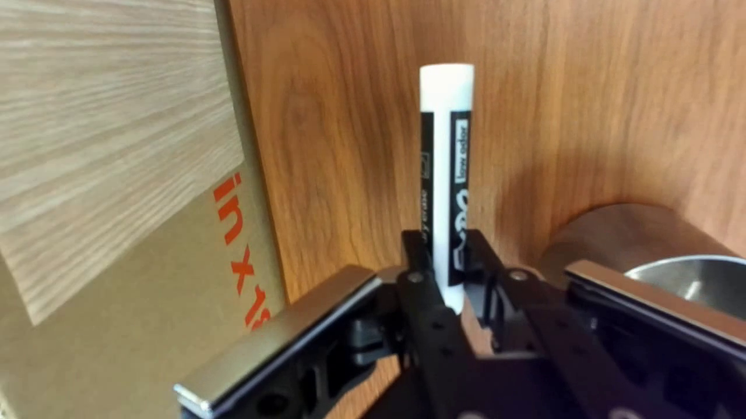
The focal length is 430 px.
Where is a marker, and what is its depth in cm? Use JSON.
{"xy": [446, 79], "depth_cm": 14.3}
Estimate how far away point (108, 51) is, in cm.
15.1
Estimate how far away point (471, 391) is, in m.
0.074
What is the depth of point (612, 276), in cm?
12.4
